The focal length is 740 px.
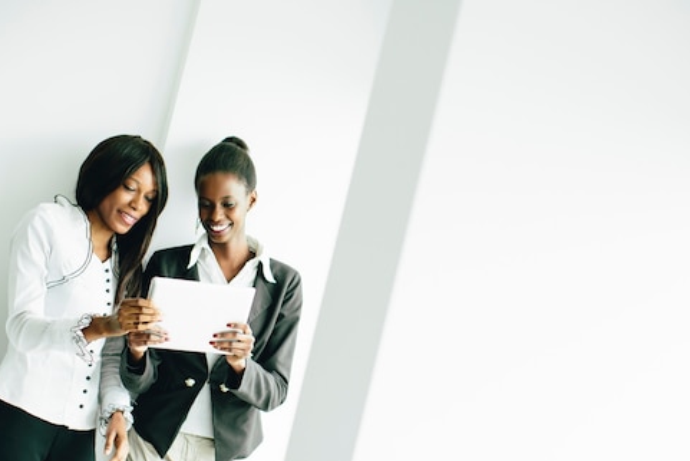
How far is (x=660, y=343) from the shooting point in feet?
4.33

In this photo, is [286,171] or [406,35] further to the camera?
[286,171]

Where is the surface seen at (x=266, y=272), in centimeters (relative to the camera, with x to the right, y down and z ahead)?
(-26, 14, 242)

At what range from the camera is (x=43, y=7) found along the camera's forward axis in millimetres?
2465

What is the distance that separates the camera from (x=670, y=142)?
131 centimetres

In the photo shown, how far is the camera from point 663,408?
132cm

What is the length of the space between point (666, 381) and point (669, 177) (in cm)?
37

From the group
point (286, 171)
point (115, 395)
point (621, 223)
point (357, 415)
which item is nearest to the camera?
point (357, 415)

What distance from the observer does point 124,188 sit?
86.8 inches

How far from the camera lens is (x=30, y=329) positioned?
1.97 meters

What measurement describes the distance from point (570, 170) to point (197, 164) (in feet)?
5.22

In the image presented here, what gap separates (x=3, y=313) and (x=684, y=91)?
212cm

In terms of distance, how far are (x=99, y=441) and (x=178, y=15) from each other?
1.48m

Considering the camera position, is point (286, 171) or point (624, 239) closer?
point (624, 239)

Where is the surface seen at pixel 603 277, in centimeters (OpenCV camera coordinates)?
(45, 8, 127)

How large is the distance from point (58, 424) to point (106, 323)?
13.8 inches

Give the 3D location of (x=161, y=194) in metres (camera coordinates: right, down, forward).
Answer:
(-0.56, -0.11, 2.29)

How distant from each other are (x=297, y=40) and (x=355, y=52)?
233 millimetres

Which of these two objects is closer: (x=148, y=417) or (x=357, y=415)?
(x=357, y=415)

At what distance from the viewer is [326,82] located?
2.77 metres

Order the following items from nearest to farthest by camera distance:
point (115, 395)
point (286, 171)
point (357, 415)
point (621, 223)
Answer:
point (357, 415) < point (621, 223) < point (115, 395) < point (286, 171)

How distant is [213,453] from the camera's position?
234cm

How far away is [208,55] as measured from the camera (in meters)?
2.57
